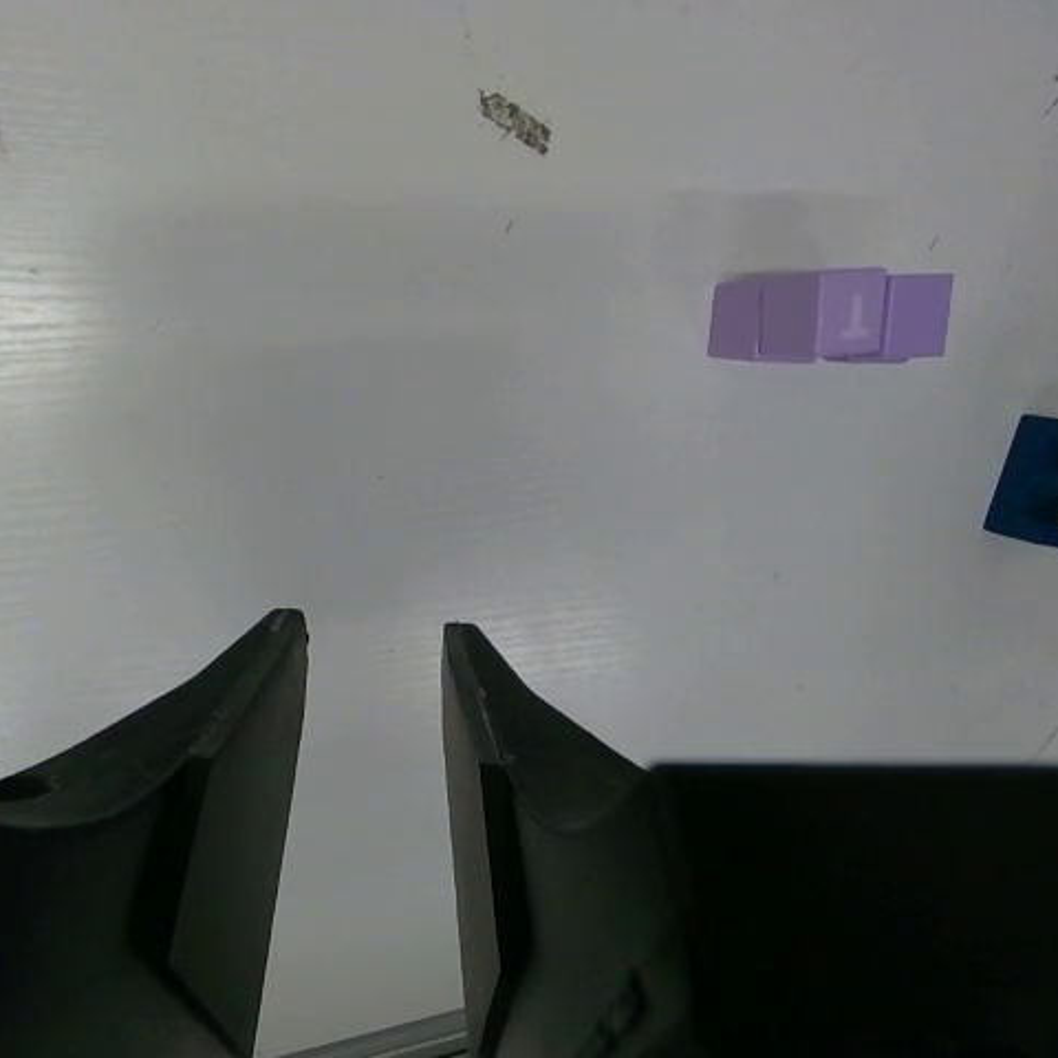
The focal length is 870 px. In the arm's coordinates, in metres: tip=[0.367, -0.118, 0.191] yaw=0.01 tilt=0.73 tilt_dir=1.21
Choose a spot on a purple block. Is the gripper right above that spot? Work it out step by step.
Purple block: at (735, 340)
Going straight down, the gripper lands at: (238, 484)
Gap right in the image ≈ 0.195 m
Gap up in the image ≈ 0.054 m
Image right, in the arm's axes = (cos(yaw), sin(yaw)) = (cos(0.01), sin(0.01)) = (1.000, 0.010)
Image up, in the arm's axes = (-sin(yaw), cos(yaw)) = (-0.010, 1.000)
Move = gap right × image right + gap up × image up = 0.195 × (1.000, 0.010) + 0.054 × (-0.010, 1.000) = (0.194, 0.056) m
Target = tip + move = (0.367, -0.118) + (0.194, 0.056) = (0.561, -0.062) m
Length of the move = √(0.194² + 0.056²) = 0.202 m
Lined up (within 0.02 m)? 0.202 ≥ 0.02, so no
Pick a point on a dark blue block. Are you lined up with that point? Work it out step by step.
Dark blue block: at (1043, 474)
Going straight down, the gripper lands at: (238, 484)
Gap right in the image ≈ 0.380 m
Gap up in the image ≈ -0.007 m
Image right, in the arm's axes = (cos(yaw), sin(yaw)) = (cos(0.01), sin(0.01)) = (1.000, 0.010)
Image up, in the arm's axes = (-sin(yaw), cos(yaw)) = (-0.010, 1.000)
Move = gap right × image right + gap up × image up = 0.380 × (1.000, 0.010) + (-0.007) × (-0.010, 1.000) = (0.380, -0.003) m
Target = tip + move = (0.367, -0.118) + (0.380, -0.003) = (0.747, -0.121) m
Length of the move = √(0.380² + (-0.003)²) = 0.380 m
Lined up (within 0.02 m)? 0.380 ≥ 0.02, so no
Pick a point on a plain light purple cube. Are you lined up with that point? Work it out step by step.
Plain light purple cube: at (816, 314)
Going straight down, the gripper lands at: (238, 484)
Gap right in the image ≈ 0.195 m
Gap up in the image ≈ 0.062 m
Image right, in the arm's axes = (cos(yaw), sin(yaw)) = (cos(0.01), sin(0.01)) = (1.000, 0.010)
Image up, in the arm's axes = (-sin(yaw), cos(yaw)) = (-0.010, 1.000)
Move = gap right × image right + gap up × image up = 0.195 × (1.000, 0.010) + 0.062 × (-0.010, 1.000) = (0.194, 0.064) m
Target = tip + move = (0.367, -0.118) + (0.194, 0.064) = (0.561, -0.054) m
Length of the move = √(0.194² + 0.064²) = 0.204 m
Lined up (within 0.02 m)? 0.204 ≥ 0.02, so no
